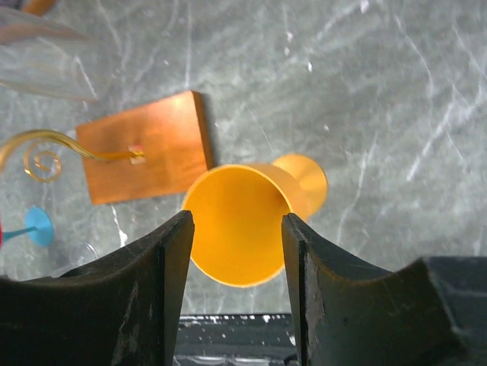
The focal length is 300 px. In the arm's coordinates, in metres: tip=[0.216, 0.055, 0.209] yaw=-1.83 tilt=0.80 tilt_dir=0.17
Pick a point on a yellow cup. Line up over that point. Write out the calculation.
Yellow cup: at (242, 221)
Where the gripper would land: (317, 168)
Gap right in the image ≈ -0.039 m
Gap up in the image ≈ -0.032 m
Image right, in the arm's axes = (cos(yaw), sin(yaw)) = (cos(-1.83), sin(-1.83)) = (-0.256, -0.967)
Image up, in the arm's axes = (-sin(yaw), cos(yaw)) = (0.967, -0.256)
Move = gap right × image right + gap up × image up = -0.039 × (-0.256, -0.967) + (-0.032) × (0.967, -0.256) = (-0.021, 0.046) m
Goal = tip + move = (0.216, 0.055) + (-0.021, 0.046) = (0.195, 0.101) m
Distance to move = √((-0.021)² + 0.046²) = 0.051 m
Lined up already (within 0.02 m)? 0.051 ≥ 0.02, so no
